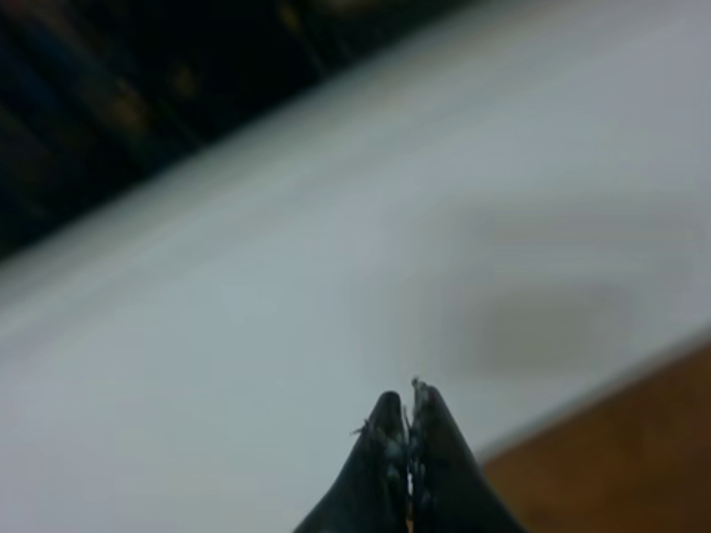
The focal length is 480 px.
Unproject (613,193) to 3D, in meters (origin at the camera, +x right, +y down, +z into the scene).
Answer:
(0.189, -0.054, 0.335)

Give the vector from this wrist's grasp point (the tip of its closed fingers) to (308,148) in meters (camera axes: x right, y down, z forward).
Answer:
(-0.034, -0.102, 0.184)

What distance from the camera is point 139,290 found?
0.30 meters

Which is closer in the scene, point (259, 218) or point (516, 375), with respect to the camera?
point (259, 218)

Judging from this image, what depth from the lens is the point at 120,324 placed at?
1.001 feet

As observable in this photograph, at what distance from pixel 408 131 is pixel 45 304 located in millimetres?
234

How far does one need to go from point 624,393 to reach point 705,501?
0.378ft

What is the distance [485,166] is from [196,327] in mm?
212

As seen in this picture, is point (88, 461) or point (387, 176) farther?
point (88, 461)

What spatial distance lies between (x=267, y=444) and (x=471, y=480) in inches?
14.31

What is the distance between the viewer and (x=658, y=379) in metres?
0.46

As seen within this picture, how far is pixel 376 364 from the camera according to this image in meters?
0.38

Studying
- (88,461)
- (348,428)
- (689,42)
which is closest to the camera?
(689,42)

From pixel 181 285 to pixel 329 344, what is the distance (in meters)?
0.11

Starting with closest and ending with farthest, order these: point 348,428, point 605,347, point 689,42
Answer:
point 689,42 → point 348,428 → point 605,347

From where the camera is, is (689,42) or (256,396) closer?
(689,42)

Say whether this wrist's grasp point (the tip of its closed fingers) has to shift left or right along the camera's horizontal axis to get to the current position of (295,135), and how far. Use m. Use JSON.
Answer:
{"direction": "left", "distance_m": 0.042}

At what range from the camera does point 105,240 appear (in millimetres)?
296

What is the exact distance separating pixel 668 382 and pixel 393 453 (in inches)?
19.60

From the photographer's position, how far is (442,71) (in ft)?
0.90

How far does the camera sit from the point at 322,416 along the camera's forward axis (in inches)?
15.52

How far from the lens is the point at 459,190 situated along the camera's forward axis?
12.02 inches

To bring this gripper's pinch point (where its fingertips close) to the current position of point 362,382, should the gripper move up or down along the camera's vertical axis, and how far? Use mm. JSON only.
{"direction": "down", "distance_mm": 58}

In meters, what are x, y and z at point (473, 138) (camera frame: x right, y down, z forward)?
(0.072, -0.078, 0.287)

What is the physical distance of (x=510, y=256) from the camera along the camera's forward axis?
346 millimetres

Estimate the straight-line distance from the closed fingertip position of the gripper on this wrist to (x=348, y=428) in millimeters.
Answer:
333

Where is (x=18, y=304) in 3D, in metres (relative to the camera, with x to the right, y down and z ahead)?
(-0.197, 0.022, 0.298)
